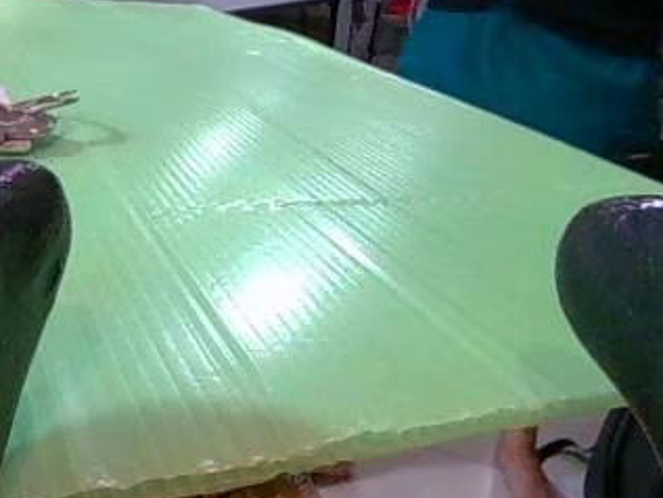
- How far is the surface at [561, 197] from the surface at [195, 291]? Measure in centimeters.
- Around 13.0 cm.
- Given 9 cm, is the surface at [195, 291] nearer the camera than that?
- No.
- Straight-line distance, the surface at [256, 369] to the surface at [557, 76]? Measure in centimeters.
- Around 97.0 cm.
- At what distance from the camera does the surface at [526, 51] appear? Measure in centimeters.
- Around 103.3 cm.
- What is the distance between the surface at [13, 455] and the surface at [565, 153], measured point to point? Measure in centimeters.
- Around 24.0 cm.
- I need to know which of the surface at [557, 76] and the surface at [13, 455] is farther from the camera.
- The surface at [557, 76].
